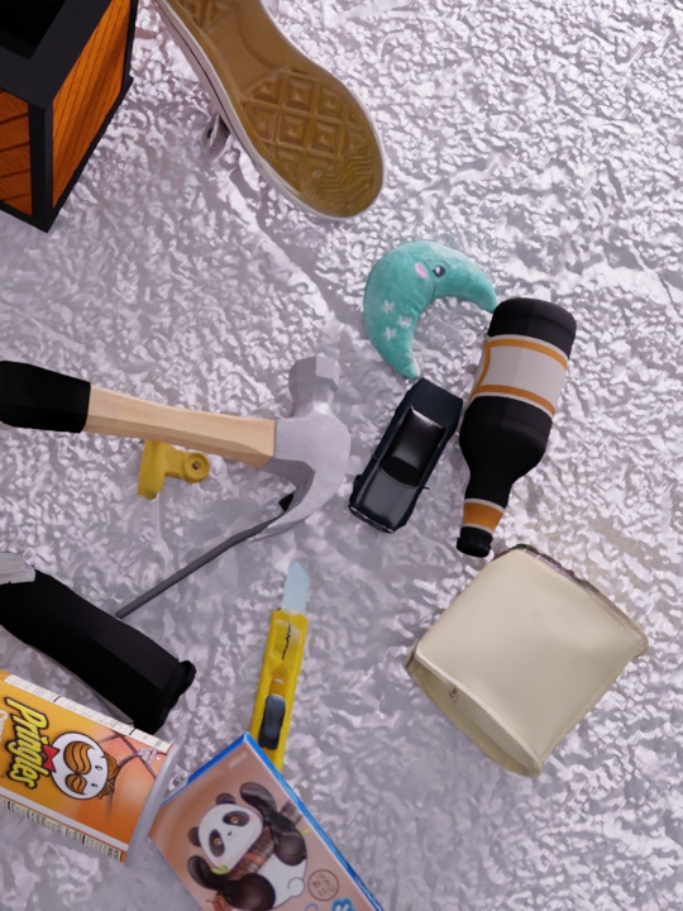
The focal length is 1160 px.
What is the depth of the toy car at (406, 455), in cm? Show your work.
Edges: (443, 388), (369, 525)
Physical size ≈ 10.8 cm
Apparent size = √((443 - 369)² + (525 - 388)²) = 156 px
Depth = focal length × physical size / apparent size = 1160 × 10.8 / 156 = 80.3 cm
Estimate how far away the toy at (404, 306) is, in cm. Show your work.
Edges: (372, 345), (471, 257)
Physical size ≈ 9.5 cm
Apparent size = √((471 - 372)² + (345 - 257)²) = 132 px
Depth = focal length × physical size / apparent size = 1160 × 9.5 / 132 = 83.5 cm
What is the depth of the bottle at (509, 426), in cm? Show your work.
Edges: (540, 300), (470, 556)
Physical size ≈ 18.4 cm
Apparent size = √((540 - 470)² + (556 - 300)²) = 265 px
Depth = focal length × physical size / apparent size = 1160 × 18.4 / 265 = 80.5 cm
